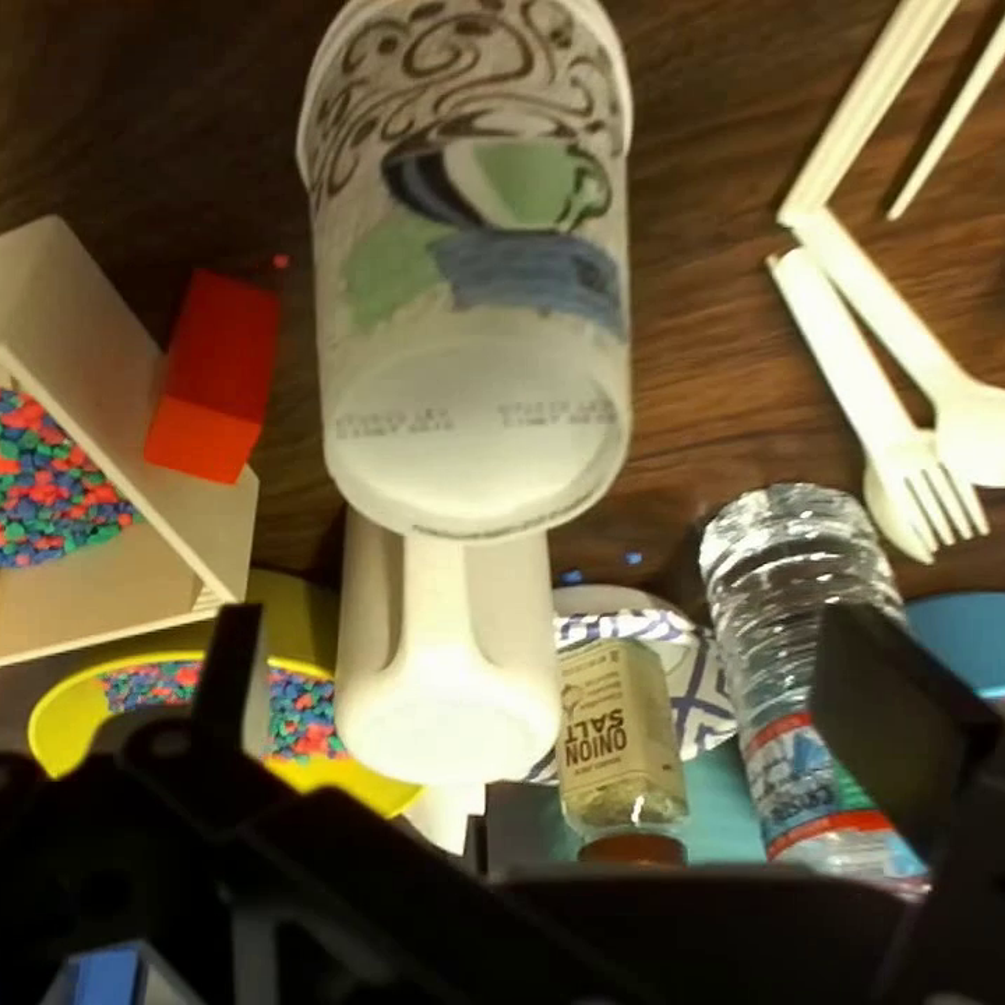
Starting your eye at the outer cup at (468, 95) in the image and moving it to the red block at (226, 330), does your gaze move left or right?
left
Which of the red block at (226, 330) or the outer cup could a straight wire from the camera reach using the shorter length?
the outer cup
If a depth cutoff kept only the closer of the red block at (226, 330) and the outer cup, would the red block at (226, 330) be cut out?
yes
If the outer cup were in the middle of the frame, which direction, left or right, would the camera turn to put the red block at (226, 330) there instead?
left
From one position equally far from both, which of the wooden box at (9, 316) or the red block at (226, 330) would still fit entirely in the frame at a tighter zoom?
the red block
